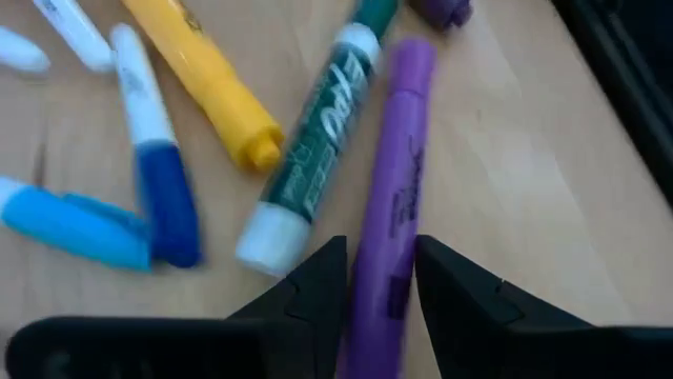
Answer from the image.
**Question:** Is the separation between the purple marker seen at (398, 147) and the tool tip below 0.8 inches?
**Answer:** No

